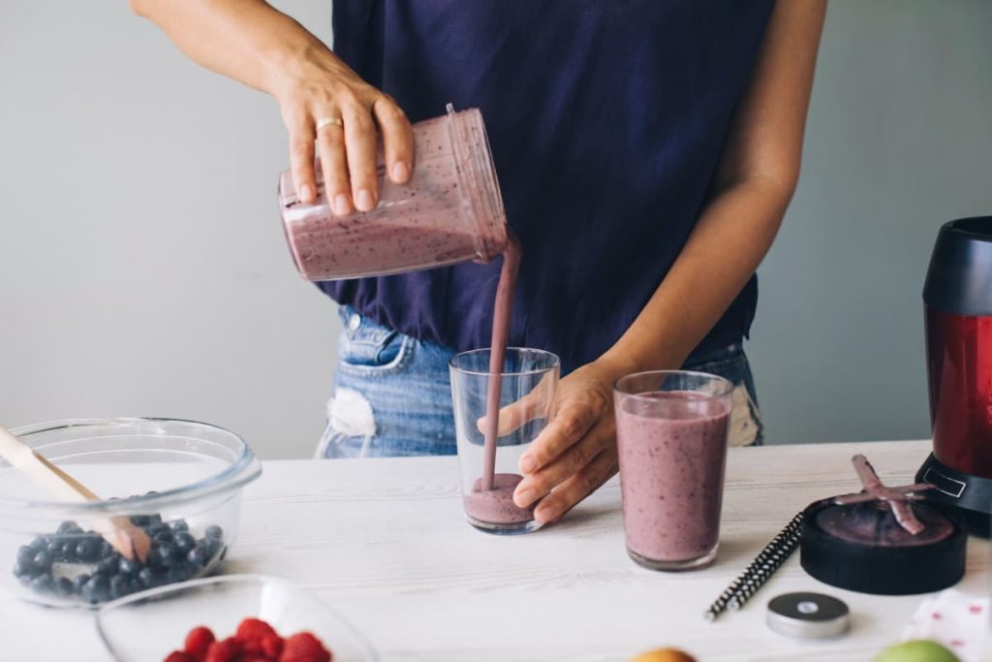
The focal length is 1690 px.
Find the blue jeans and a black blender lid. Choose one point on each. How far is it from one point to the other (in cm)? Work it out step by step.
Blue jeans: pixel (419, 394), depth ≈ 154.7 cm
Black blender lid: pixel (881, 541), depth ≈ 116.4 cm
Difference across the image ≈ 34.7 cm
Depth difference = 154.7 - 116.4 = 38.3 cm
Distance = √(difference across the image² + depth difference²) = √(34.7² + 38.3²) = 51.7 cm
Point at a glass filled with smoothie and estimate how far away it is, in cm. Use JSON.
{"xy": [671, 465], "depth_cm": 117.3}
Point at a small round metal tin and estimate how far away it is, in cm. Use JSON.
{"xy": [808, 615], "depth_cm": 110.4}
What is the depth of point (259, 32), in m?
1.364
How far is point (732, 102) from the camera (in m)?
1.553
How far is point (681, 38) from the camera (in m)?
1.514
